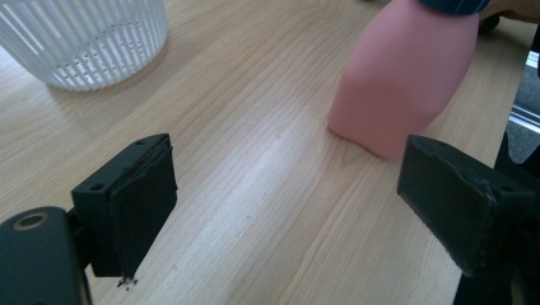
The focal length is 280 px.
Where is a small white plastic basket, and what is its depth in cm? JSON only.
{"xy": [83, 42], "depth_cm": 20.3}
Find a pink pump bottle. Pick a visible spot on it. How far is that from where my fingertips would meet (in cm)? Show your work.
Where the fingertips would meet: at (294, 157), depth ≈ 11.2 cm
Pink pump bottle: at (412, 56), depth ≈ 14.7 cm
Ahead = object depth - fingertip depth = 14.7 - 11.2 = 3.5 cm
Right of the fingertips ≈ 6.6 cm
Down from the fingertips ≈ -5.3 cm
Straight-line distance = √(ahead² + right² + down²) = √(3.5² + 6.6² + (-5.3)²) = 9.2 cm
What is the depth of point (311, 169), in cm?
21.3
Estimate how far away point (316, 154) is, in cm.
22.1
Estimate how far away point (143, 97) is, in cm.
24.2
